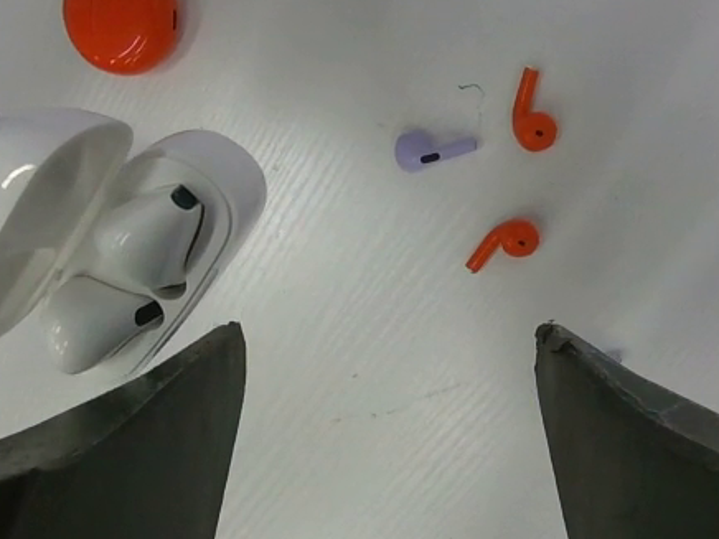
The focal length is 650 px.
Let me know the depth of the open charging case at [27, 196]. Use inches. 3.4 inches
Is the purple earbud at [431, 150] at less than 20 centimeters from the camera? nope
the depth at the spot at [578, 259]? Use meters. 0.259 meters
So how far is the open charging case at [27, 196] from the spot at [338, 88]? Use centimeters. 19.9 centimeters
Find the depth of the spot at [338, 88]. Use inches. 10.6 inches
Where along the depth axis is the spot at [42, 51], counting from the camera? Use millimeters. 301 millimeters
